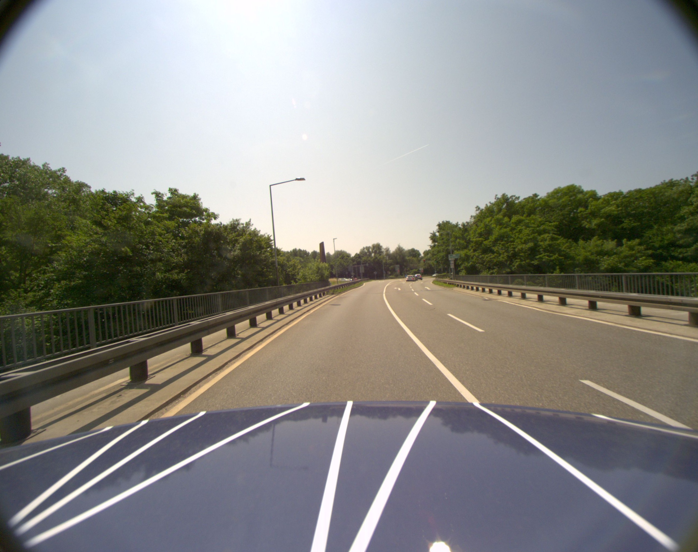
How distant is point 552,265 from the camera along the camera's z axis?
2935cm

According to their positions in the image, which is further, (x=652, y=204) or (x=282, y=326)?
(x=652, y=204)

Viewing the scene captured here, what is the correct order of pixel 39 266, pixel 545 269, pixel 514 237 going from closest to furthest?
pixel 39 266 < pixel 545 269 < pixel 514 237

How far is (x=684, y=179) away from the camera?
154 ft

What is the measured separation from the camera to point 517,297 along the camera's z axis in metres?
12.7

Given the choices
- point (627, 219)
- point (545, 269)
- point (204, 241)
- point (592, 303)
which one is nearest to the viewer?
point (592, 303)

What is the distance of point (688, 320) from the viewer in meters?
6.19

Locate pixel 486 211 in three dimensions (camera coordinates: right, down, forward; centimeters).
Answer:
(2972, -1475, 5363)

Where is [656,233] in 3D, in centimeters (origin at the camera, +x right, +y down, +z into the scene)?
(5026, -745, 4028)

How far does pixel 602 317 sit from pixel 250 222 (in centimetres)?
2279

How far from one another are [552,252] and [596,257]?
7323 mm

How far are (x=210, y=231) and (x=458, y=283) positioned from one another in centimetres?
2266

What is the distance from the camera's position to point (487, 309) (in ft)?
32.6

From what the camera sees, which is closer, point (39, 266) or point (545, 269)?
point (39, 266)

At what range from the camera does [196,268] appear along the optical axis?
48.4 feet

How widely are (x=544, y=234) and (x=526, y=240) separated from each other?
2.88 metres

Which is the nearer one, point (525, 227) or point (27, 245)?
point (27, 245)

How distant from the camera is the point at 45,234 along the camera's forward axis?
2081cm

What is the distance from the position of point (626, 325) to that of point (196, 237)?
65.6ft

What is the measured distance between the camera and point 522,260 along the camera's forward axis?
28.6 m

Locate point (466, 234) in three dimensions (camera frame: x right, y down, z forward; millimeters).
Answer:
(18621, -7066, 39208)

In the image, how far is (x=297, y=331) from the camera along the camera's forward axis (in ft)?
25.3

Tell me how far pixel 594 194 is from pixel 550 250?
26.3 meters
